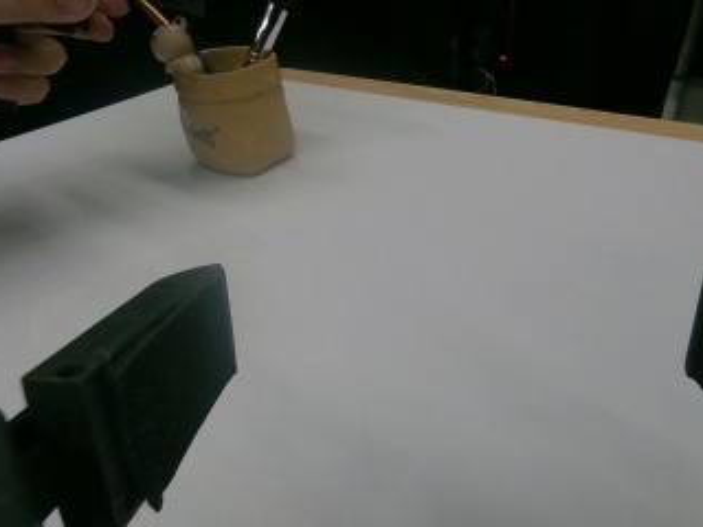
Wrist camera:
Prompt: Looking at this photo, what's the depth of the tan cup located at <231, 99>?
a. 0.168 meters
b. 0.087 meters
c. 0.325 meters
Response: c.

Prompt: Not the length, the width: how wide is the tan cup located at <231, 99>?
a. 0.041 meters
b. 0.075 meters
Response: b.

